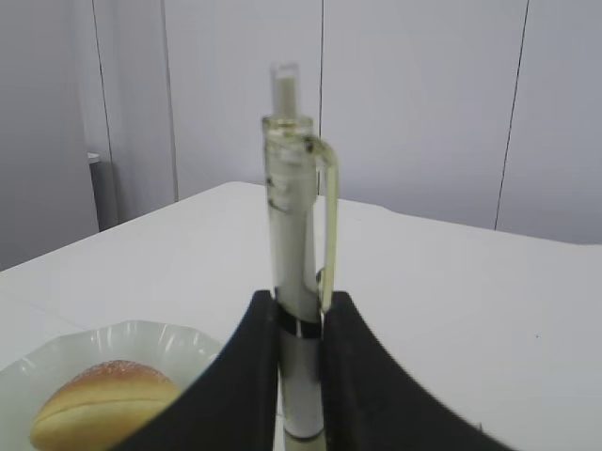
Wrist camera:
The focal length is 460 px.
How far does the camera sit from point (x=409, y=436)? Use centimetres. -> 6.2
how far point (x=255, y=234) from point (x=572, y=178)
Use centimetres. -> 61.0
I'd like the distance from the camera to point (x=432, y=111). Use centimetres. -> 96.4
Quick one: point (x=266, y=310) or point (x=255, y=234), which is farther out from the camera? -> point (x=255, y=234)
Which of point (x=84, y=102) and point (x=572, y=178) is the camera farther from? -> point (x=84, y=102)
